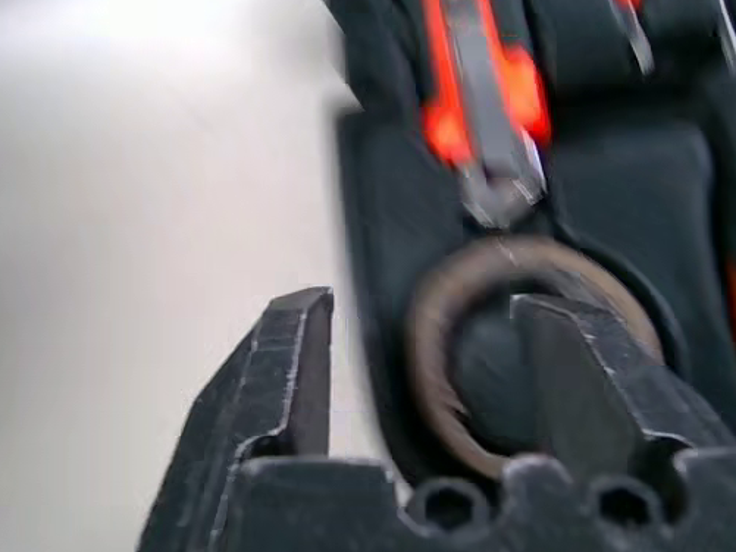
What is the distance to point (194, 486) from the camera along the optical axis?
2.47 inches

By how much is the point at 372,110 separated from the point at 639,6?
68mm

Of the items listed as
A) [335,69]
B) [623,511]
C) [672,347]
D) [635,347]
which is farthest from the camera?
[335,69]

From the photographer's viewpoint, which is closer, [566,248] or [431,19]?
[566,248]

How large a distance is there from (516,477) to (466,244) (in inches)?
2.98

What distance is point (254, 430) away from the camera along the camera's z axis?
0.064m

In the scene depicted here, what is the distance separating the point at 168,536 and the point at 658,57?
0.139 meters

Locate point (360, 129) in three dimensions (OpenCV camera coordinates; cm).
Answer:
(-0.2, -3.7, 14.9)

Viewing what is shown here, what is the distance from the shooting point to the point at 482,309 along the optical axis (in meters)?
0.119

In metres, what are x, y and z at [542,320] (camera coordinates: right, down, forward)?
(0.032, 0.008, 0.105)

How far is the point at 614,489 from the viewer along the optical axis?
5.9cm

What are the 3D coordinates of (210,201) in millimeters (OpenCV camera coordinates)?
(-46, -22, 173)

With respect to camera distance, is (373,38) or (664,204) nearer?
(664,204)

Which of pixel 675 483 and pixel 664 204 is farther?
pixel 664 204

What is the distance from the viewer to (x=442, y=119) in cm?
14.1

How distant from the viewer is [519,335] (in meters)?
0.112

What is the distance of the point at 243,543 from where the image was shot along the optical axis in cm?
5.4

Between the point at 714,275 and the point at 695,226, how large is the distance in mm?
11

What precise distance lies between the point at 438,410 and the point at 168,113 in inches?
5.38

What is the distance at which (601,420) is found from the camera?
73 mm

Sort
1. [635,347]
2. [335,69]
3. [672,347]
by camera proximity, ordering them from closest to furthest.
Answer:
[635,347] → [672,347] → [335,69]

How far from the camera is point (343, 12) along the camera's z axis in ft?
0.534
